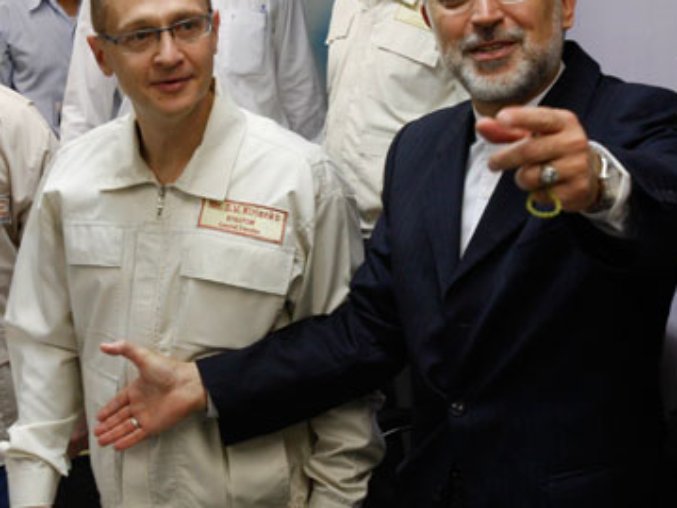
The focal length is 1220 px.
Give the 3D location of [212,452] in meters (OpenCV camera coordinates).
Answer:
(-0.19, 0.30, 1.85)

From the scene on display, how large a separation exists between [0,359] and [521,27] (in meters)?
1.23

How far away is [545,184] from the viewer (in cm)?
135

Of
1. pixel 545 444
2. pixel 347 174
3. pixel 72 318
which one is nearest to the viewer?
pixel 545 444

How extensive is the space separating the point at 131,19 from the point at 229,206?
12.4 inches

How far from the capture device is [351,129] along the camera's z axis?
3.13 m

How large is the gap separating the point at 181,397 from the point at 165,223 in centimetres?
26

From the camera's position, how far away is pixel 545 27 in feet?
5.45

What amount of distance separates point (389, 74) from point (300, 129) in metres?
0.67

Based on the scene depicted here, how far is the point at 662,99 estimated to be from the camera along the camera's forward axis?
65.1 inches

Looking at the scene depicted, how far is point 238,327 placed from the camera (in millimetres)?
1842

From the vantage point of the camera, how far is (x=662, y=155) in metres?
1.56

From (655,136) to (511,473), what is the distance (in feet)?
1.57

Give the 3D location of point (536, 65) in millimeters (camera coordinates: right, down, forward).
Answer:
(265, -254, 1656)

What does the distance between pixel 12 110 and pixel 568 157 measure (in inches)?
53.8

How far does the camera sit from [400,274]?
5.72ft

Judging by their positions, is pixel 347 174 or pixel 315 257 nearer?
pixel 315 257

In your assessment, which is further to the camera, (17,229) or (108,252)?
(17,229)

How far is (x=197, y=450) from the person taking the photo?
1.85m

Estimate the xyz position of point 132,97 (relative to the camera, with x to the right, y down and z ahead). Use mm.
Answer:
(-310, -236, 1822)

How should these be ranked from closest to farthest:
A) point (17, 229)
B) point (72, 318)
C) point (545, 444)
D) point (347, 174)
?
point (545, 444), point (72, 318), point (17, 229), point (347, 174)

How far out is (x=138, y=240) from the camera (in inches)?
72.5
